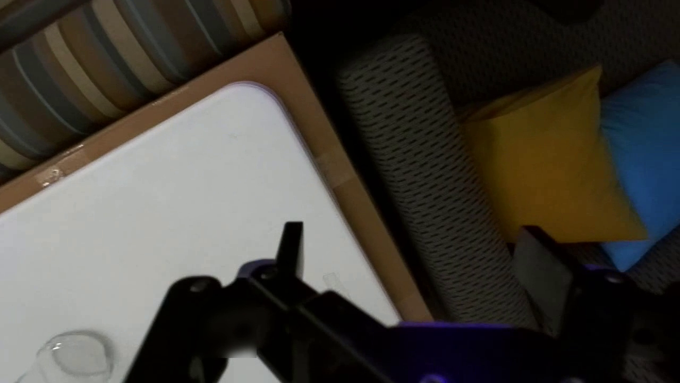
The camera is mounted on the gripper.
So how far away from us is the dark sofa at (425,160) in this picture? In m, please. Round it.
0.54 meters
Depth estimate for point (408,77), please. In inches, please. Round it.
20 inches
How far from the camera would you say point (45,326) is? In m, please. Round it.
0.50 meters
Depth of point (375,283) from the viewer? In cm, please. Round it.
53 centimeters
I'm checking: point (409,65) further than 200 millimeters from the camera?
yes
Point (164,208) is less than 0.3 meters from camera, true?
no
